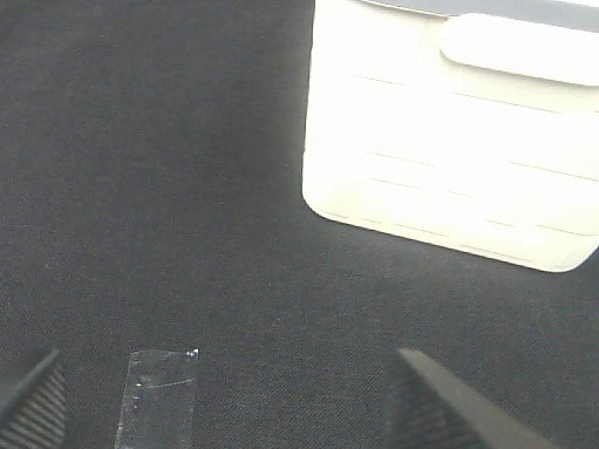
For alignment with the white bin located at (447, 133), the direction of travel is right.
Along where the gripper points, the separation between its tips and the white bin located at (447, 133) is 244 millimeters.
